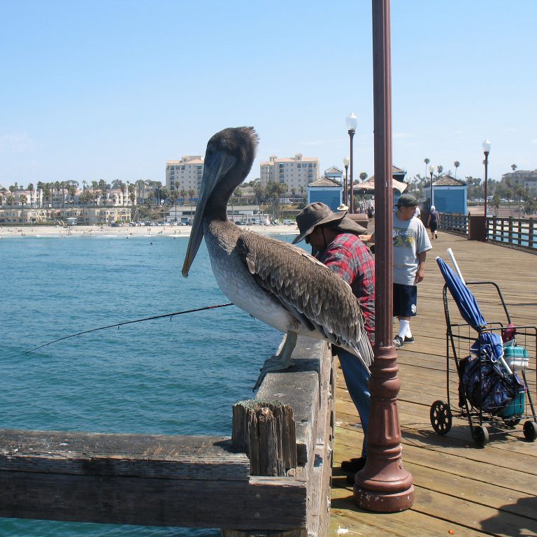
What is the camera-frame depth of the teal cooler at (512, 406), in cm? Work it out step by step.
Edge pixels: (500, 416), (526, 393)
True size across the line of sight ≈ 25.4 cm
Size in the image = √((526 − 500)² + (416 − 393)²) = 35 px
Focal length ≈ 630 px
Depth = focal length × true size ÷ size in the image = 630 × 25.4 ÷ 35 = 457.2 cm
